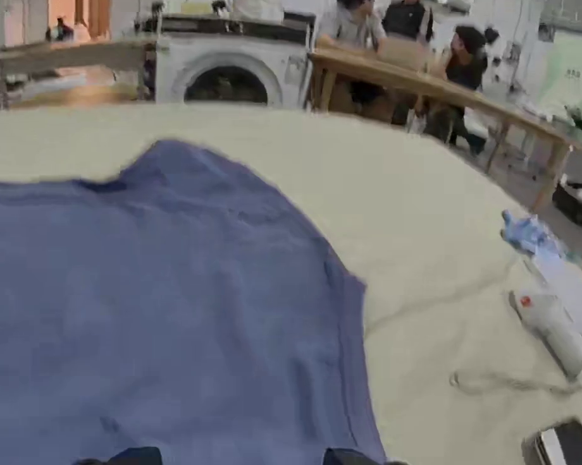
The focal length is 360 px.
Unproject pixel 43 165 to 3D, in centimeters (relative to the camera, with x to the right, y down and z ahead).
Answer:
(-37.7, -12.0, 46.9)

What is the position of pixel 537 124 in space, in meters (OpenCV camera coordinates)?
(1.351, -0.637, 1.661)

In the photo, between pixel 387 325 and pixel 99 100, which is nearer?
pixel 387 325

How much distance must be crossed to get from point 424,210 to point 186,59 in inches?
45.80

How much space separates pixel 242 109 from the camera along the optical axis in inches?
37.61

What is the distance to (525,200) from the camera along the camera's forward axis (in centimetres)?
301.3

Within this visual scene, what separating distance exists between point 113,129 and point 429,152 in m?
0.77

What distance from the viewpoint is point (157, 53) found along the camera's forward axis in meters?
1.27

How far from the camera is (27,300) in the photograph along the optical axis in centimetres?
24.1

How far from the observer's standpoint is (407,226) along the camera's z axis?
18.96 inches

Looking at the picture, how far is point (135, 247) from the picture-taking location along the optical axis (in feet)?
1.07

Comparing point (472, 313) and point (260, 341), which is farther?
point (472, 313)

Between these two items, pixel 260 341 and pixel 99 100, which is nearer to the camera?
pixel 260 341

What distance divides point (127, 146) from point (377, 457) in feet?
1.92

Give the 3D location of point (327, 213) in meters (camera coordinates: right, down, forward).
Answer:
(0.047, -0.025, 0.464)

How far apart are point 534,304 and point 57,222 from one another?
53.7 cm

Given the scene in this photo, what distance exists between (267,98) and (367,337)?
1.35m

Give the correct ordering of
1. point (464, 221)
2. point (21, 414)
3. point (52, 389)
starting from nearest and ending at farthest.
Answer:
point (21, 414)
point (52, 389)
point (464, 221)

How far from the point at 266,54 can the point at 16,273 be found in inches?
51.99

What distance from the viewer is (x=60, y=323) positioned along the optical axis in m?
0.23

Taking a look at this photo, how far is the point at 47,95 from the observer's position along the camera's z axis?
1632 mm

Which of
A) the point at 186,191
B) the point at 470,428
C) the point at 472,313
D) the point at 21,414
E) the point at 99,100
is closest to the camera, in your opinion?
the point at 21,414

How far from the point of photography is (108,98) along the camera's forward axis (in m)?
1.55
